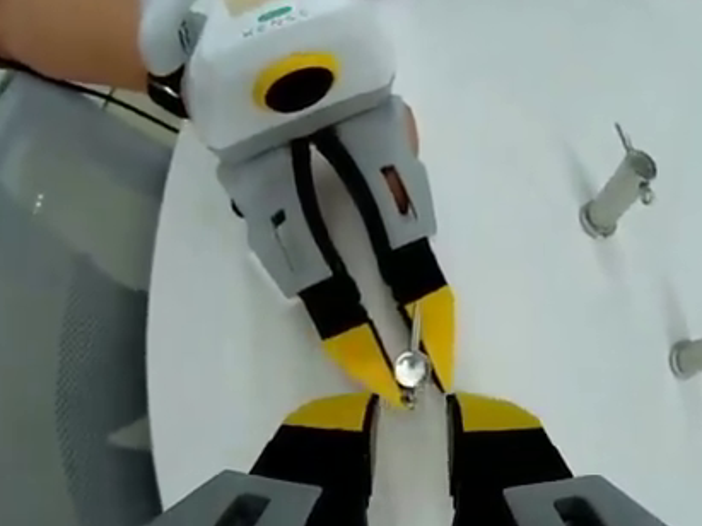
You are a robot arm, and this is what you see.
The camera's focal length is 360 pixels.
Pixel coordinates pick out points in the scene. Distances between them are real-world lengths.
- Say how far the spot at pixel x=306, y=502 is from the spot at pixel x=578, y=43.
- Approx. 38.5 centimetres.
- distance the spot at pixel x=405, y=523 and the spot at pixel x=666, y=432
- Approx. 15.5 centimetres.
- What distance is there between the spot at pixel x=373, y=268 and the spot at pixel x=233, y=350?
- Approx. 9.5 centimetres.
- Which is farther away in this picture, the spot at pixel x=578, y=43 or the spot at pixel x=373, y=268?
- The spot at pixel x=578, y=43.
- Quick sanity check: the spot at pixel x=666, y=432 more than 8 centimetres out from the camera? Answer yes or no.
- Yes.
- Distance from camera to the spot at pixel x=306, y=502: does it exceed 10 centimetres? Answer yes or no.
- No.
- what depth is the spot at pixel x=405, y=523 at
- Approx. 14.8 centimetres.
